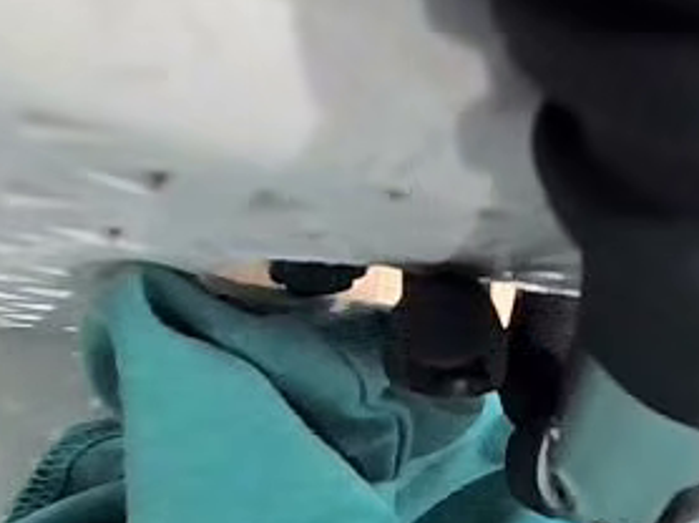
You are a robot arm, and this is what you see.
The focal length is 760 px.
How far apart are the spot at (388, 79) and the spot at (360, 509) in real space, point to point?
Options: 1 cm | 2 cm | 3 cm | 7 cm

7 cm

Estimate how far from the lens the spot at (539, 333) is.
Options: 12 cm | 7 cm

12 cm

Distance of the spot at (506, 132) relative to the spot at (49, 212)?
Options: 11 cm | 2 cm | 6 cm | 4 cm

6 cm

